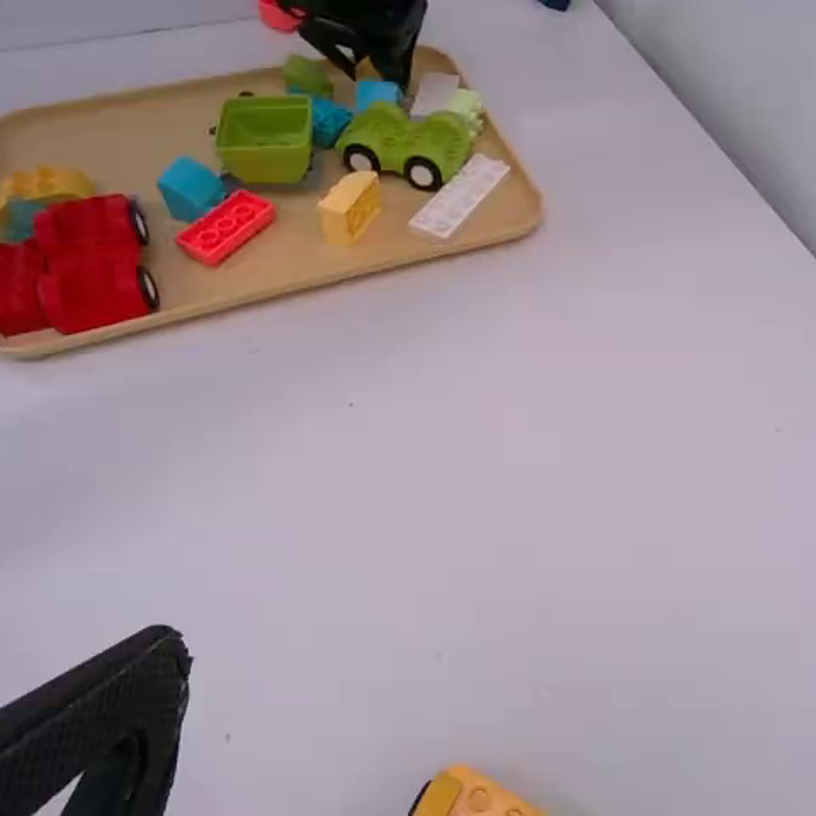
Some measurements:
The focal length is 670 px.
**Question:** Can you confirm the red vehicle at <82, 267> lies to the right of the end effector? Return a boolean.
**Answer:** false

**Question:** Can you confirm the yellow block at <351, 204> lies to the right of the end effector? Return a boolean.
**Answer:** false

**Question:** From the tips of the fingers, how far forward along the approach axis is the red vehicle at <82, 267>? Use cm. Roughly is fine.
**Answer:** 33

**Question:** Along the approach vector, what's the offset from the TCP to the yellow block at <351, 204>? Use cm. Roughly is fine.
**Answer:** 40

